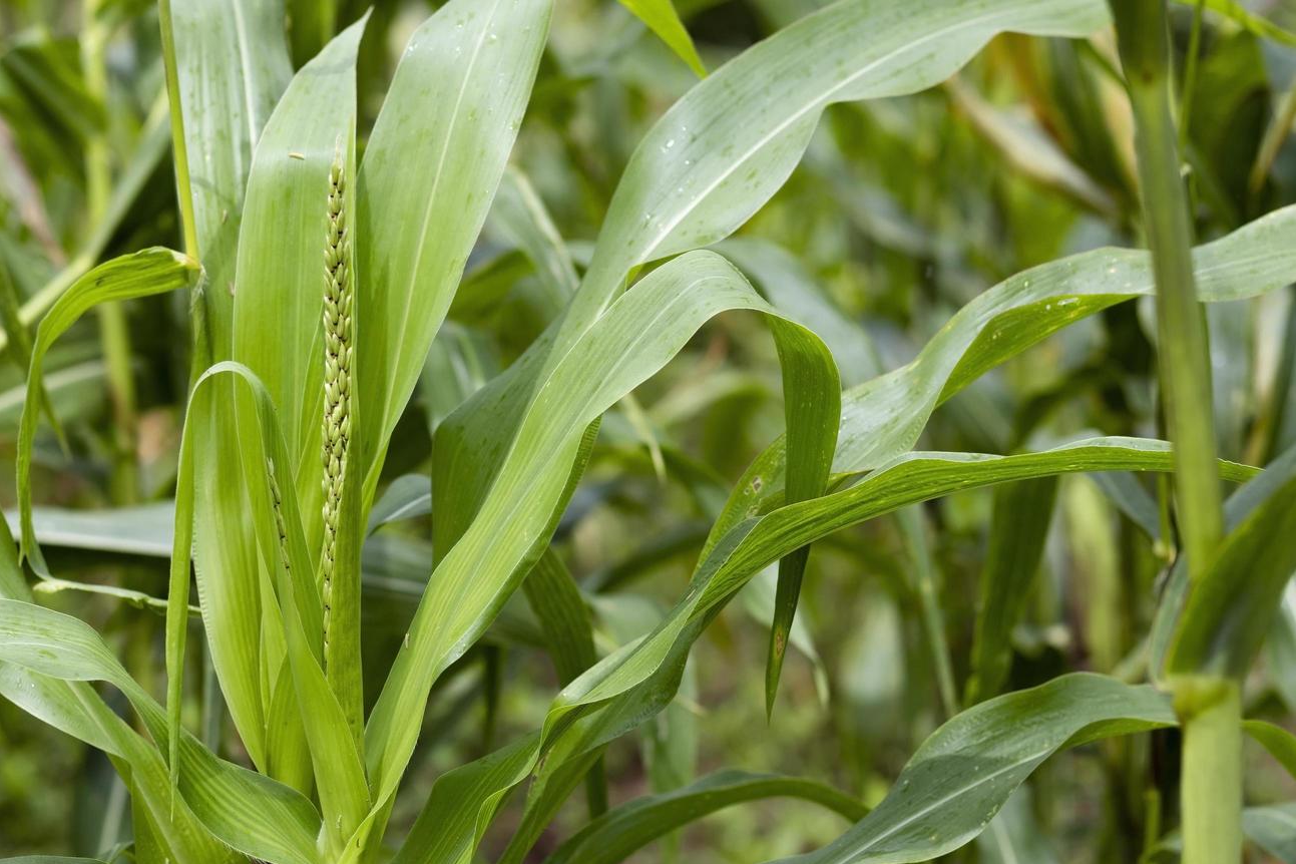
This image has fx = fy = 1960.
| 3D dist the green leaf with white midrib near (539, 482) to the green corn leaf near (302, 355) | 181 mm |
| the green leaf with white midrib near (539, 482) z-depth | 948 mm |
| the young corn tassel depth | 957 mm |
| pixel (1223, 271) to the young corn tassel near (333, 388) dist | 454 mm |
